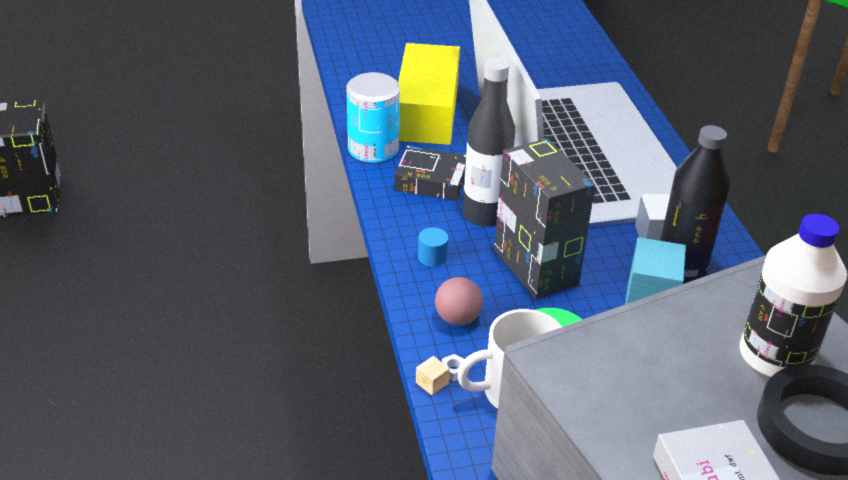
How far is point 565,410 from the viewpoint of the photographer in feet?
3.022

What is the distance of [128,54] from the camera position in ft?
9.756

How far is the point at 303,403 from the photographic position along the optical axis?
6.517 feet

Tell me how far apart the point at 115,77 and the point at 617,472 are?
2.334 m

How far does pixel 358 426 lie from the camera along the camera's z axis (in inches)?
76.64

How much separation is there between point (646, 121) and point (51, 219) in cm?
143.5

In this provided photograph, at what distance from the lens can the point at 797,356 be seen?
938mm

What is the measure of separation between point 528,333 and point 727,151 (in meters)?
1.678

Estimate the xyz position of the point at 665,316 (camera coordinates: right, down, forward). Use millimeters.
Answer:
(235, 74, 1017)

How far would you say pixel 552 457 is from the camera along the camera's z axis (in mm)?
942

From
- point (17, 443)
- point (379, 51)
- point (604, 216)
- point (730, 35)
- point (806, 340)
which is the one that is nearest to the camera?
point (806, 340)

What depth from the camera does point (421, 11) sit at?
186.3 centimetres

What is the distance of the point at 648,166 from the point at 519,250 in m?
0.308

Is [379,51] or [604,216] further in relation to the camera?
[379,51]

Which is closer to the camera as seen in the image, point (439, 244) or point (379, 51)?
point (439, 244)

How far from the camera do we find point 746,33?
316.7cm

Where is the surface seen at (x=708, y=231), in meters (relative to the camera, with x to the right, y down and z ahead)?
(0.343, -0.010, 1.262)
